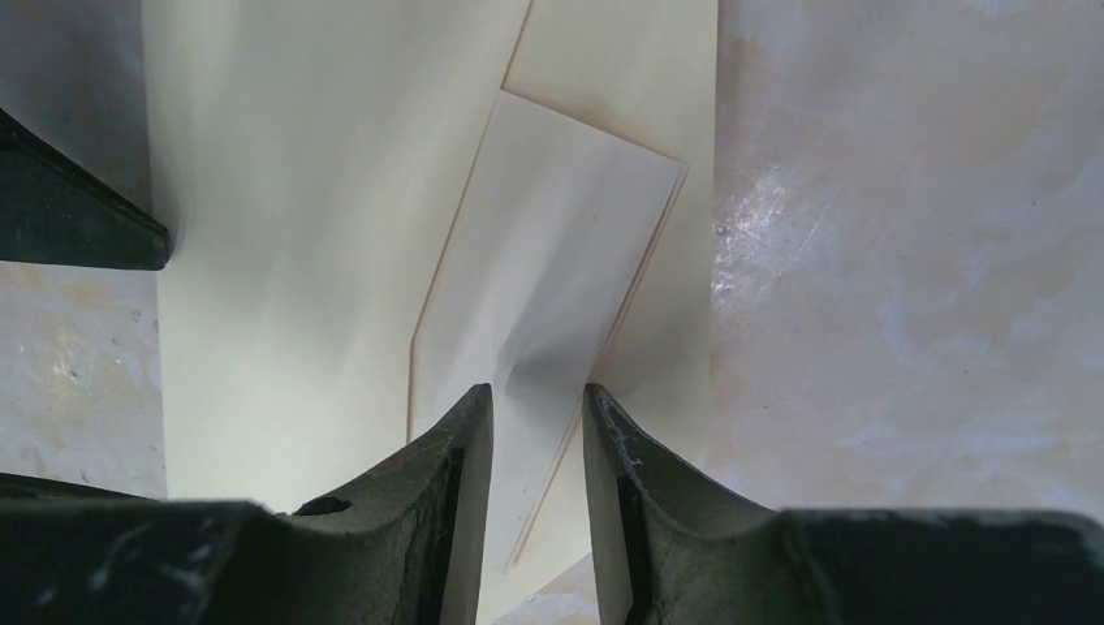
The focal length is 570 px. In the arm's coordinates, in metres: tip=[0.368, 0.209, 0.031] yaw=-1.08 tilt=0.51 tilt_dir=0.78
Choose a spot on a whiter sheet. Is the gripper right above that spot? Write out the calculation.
Whiter sheet: at (569, 194)
Where the gripper would land: (544, 372)
Gap right in the picture ≈ 0.007 m
Gap up in the picture ≈ 0.051 m
Picture right, in the arm's axes = (cos(yaw), sin(yaw)) = (cos(-1.08), sin(-1.08)) = (0.471, -0.882)
Picture up, in the arm's axes = (-sin(yaw), cos(yaw)) = (0.882, 0.471)
Move = gap right · picture right + gap up · picture up = 0.007 · (0.471, -0.882) + 0.051 · (0.882, 0.471) = (0.048, 0.018) m
Target = tip + move = (0.368, 0.209) + (0.048, 0.018) = (0.416, 0.227) m
Length of the move = √(0.048² + 0.018²) = 0.051 m
Lined up (within 0.02 m)? 0.051 ≥ 0.02, so no
